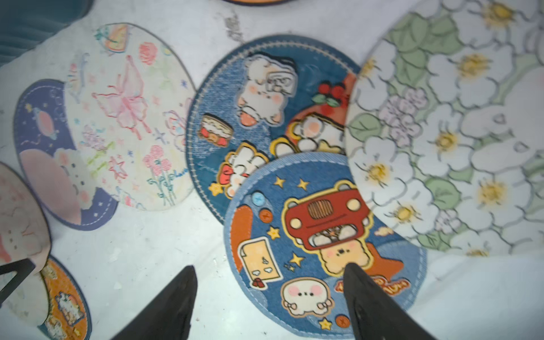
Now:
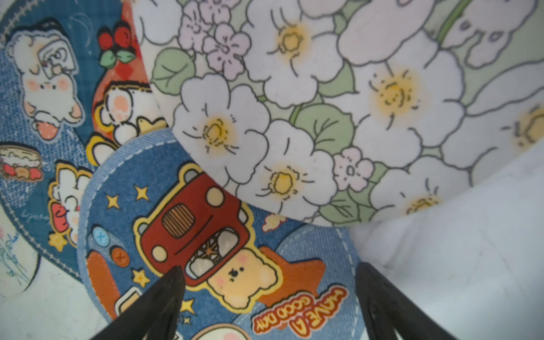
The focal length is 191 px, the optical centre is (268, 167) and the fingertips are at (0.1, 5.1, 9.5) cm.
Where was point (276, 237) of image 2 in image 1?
[380, 240]
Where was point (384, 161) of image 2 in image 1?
[468, 224]
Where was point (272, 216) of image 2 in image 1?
[384, 228]
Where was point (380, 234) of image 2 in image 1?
[444, 260]
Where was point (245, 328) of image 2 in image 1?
[329, 285]
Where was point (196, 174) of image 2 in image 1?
[348, 188]
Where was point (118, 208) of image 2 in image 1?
[281, 187]
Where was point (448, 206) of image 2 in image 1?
[491, 260]
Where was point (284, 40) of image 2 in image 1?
[441, 139]
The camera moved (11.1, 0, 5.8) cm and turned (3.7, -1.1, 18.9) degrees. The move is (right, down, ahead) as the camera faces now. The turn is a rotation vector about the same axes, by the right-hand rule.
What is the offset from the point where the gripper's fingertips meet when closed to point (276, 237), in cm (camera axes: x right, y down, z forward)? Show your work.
In image 1: (380, 240)
Lens distortion: small
Without the rotation = (380, 240) rotated by (-3.7, 1.1, -18.9) degrees = (408, 213)
Parallax in x = 408 - 276 = 132 px
Pixels from centre = 408 - 268 = 140 px
Depth = (focal length × move right - pixels from centre × move ahead) / parallax = (191 × 11.1 - 140 × 5.8) / 132 = (2120.1 - 812) / 132 = 1308.1 / 132 = 9.9 cm
Right of the camera ≈ 0.4 cm
Down from the camera ≈ 3.4 cm
From the fingertips = (right, down, depth) - fingertips = (0.4, 3.4, 9.9) - (0.1, 5.1, 9.5) = (0.3, -1.7, 0.4) cm
Would closing now pinch that exact spot? maybe
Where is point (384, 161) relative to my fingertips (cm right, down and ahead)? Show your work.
In image 1: (468, 224)
Lens distortion: small
Without the rotation = (468, 224) rotated by (-3.7, 1.1, -18.9) degrees = (488, 167)
Parallax in x = 488 - 384 = 104 px
Pixels from centre = 488 - 268 = 220 px
Depth = (focal length × move right - pixels from centre × move ahead) / parallax = (191 × 11.1 - 220 × 5.8) / 104 = (2120.1 - 1276) / 104 = 844.1 / 104 = 8.1 cm
Right of the camera = (x - centre x) × depth / focal length = (384 - 268) × 8.1 / 191 = 4.9 cm
Down from the camera = (y - centre y) × depth / focal length = (161 - 167) × 8.1 / 191 = -0.3 cm
From the fingertips = (right, down, depth) - fingertips = (4.9, -0.3, 8.1) - (0.1, 5.1, 9.5) = (4.8, -5.4, -1.4) cm
Would closing now pinch that exact spot? no
